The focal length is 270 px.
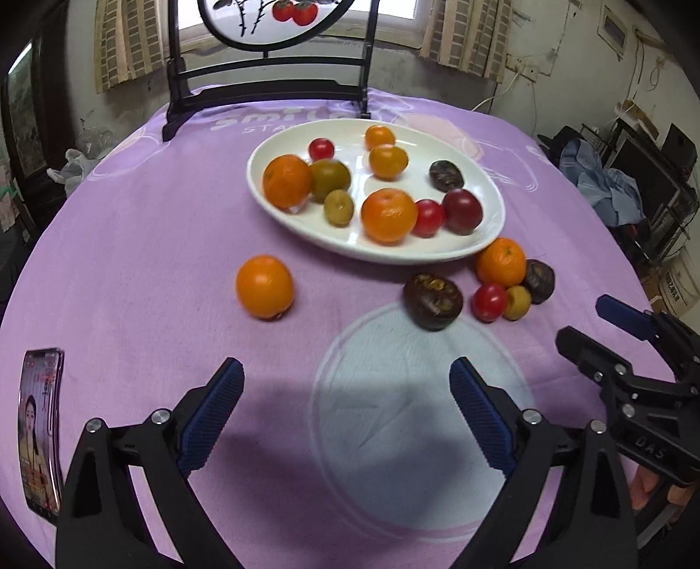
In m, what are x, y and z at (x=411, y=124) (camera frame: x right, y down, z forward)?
(0.111, -0.277, 0.383)

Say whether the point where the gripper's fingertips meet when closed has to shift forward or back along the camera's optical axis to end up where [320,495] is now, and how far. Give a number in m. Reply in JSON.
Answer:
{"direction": "back", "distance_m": 0.018}

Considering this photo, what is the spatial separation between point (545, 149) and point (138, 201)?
1487 millimetres

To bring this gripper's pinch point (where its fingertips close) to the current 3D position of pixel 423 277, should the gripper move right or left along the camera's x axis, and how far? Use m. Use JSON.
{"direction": "right", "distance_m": 0.054}

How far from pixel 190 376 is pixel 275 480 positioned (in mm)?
81

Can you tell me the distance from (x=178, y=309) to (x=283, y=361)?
0.289ft

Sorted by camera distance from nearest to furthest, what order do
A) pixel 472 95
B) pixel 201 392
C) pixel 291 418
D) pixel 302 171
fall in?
pixel 201 392 < pixel 291 418 < pixel 302 171 < pixel 472 95

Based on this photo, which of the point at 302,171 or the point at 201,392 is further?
the point at 302,171

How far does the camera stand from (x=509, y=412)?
6.9 cm

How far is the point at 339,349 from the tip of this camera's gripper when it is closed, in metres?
0.035

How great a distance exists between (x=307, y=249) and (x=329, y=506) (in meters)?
0.178

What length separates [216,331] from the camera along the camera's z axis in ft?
0.531

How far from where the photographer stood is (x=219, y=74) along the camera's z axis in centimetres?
72.1

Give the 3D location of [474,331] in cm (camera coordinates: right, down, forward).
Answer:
(9.4, 3.2, 18.0)

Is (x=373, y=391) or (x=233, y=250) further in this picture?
(x=233, y=250)

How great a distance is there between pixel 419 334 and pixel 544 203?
312 millimetres

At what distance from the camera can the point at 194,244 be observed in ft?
0.660

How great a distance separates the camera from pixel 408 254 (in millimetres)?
165

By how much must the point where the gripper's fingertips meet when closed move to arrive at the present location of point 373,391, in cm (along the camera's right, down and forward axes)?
(1.7, 2.6, 2.1)

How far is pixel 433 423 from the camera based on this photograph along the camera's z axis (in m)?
0.141

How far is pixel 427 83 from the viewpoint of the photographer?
824mm

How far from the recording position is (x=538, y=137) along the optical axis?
0.873 meters

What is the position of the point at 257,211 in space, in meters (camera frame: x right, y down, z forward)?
(-0.081, -0.070, 0.229)

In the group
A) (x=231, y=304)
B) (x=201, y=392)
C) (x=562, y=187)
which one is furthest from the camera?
(x=562, y=187)

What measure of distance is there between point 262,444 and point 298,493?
0.113 feet

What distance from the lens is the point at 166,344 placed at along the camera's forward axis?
0.494 ft

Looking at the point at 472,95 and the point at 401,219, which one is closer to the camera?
the point at 401,219
